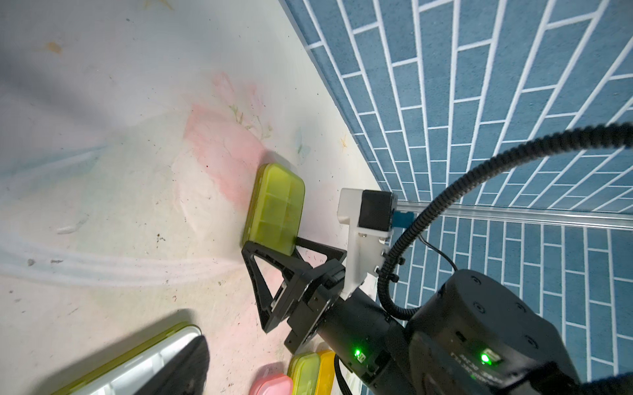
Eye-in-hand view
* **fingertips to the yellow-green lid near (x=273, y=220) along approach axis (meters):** 0.160
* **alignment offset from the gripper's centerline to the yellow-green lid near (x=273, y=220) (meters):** 0.041 to the left; 0.035 down
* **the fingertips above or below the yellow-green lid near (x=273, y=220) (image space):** below
